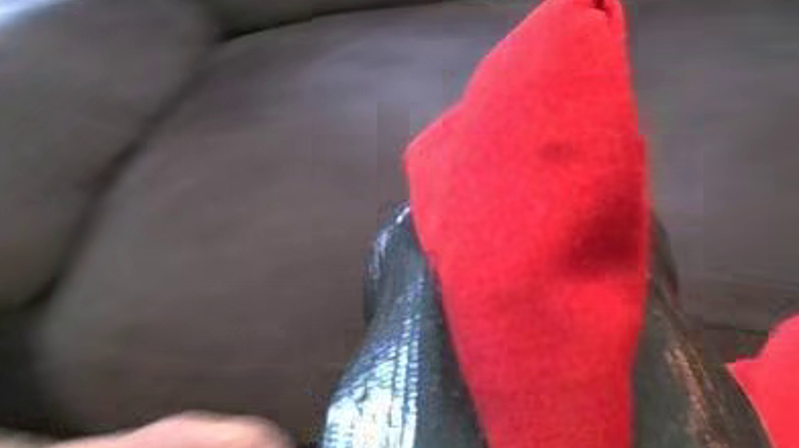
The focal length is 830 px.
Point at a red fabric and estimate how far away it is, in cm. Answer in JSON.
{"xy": [526, 176], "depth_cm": 6.1}
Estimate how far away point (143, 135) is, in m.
0.857
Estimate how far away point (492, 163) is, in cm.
6.4
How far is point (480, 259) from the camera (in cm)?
6.1
